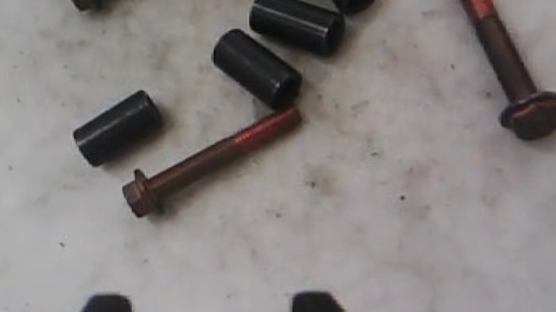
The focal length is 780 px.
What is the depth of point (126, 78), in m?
0.339
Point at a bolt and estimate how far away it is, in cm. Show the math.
Position in the image: (211, 155)
Edges: (127, 200), (295, 130)
Apparent size = √((295 - 127)² + (200 - 130)²) = 182 px
Actual size ≈ 7.1 cm
Depth = focal length × actual size / apparent size = 780 × 7.1 / 182 = 30.4 cm
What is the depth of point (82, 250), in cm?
31.8
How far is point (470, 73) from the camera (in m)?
0.295
